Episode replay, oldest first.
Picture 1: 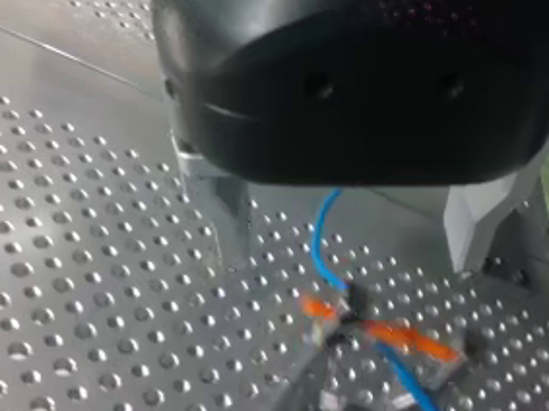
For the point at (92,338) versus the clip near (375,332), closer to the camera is the point at (92,338).
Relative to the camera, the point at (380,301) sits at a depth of 35.2 cm.
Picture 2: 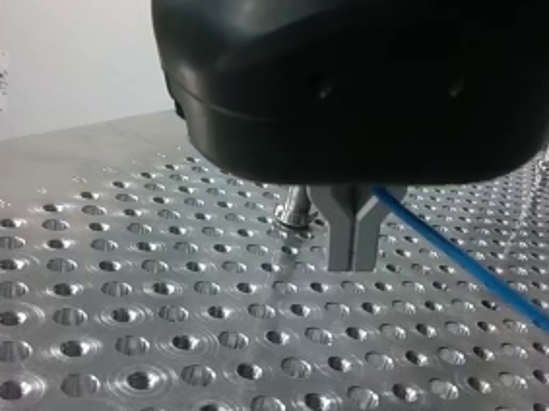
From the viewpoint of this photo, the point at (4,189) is 23.0 cm away.
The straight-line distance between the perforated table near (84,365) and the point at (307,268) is 10.0 cm.
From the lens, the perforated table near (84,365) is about 14.8 cm away.
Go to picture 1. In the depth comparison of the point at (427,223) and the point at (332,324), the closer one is the point at (332,324).
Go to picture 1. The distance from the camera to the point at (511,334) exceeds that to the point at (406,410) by 7.1 cm.
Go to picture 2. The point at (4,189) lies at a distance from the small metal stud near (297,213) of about 11.5 cm.
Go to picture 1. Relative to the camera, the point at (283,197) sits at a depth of 39.3 cm.
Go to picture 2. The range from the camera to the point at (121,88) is 139.1 cm.
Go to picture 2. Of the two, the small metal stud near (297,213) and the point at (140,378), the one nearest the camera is the point at (140,378).
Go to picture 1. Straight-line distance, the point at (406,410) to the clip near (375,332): 4.4 cm.
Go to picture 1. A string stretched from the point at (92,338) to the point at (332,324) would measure 12.7 cm.
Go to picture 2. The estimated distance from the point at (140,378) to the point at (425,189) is 25.7 cm.
